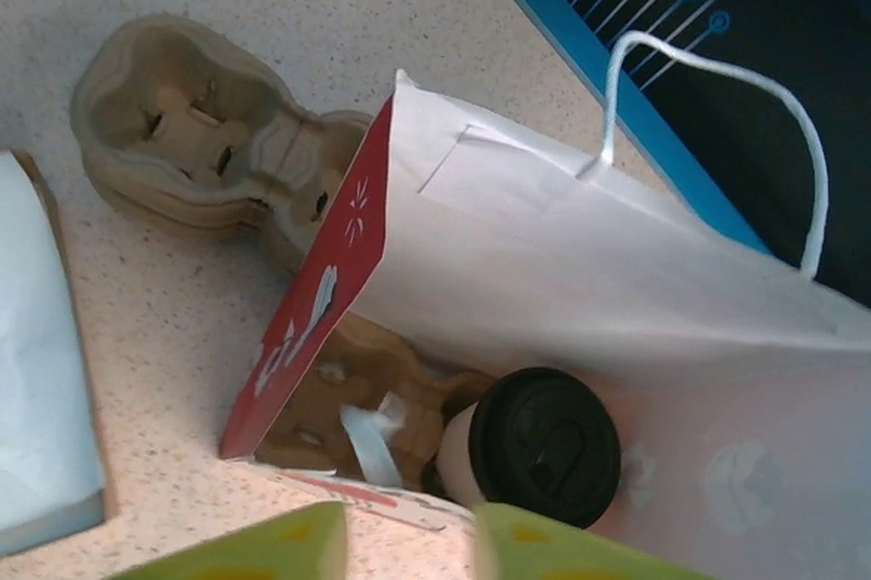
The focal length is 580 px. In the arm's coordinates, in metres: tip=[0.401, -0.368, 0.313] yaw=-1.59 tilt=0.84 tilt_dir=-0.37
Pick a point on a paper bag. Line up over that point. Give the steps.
Paper bag: pixel (495, 242)
Spot straight below the gripper: (241, 505)
Error right in the image ~ 0.066 m
Error up in the image ~ 0.098 m
Image right, in the arm's axes = (cos(yaw), sin(yaw)) = (cos(-1.59), sin(-1.59)) = (-0.019, -1.000)
Image up, in the arm's axes = (-sin(yaw), cos(yaw)) = (1.000, -0.019)
Move = error right * image right + error up * image up = 0.066 * (-0.019, -1.000) + 0.098 * (1.000, -0.019) = (0.097, -0.068) m
New position = tip + move = (0.401, -0.368) + (0.097, -0.068) = (0.498, -0.436) m
Length of the move = sqrt(0.097**2 + (-0.068)**2) = 0.118 m
Lined up before moving (within 0.02 m)? 0.118 >= 0.02, so no
